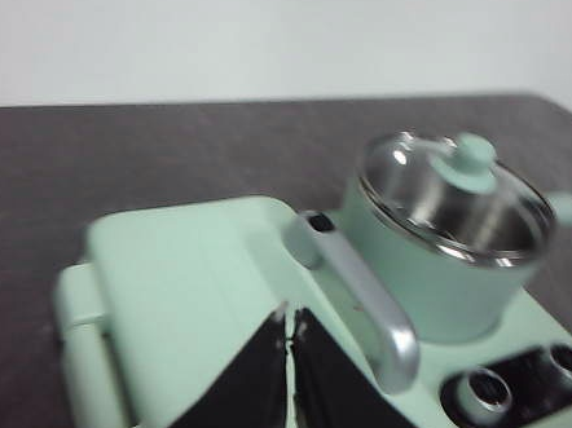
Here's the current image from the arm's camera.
Query: I need to know whether the griddle cover at <192, 305> is less than 60 centimetres from the hand's fingertips.
Options: No | Yes
Result: Yes
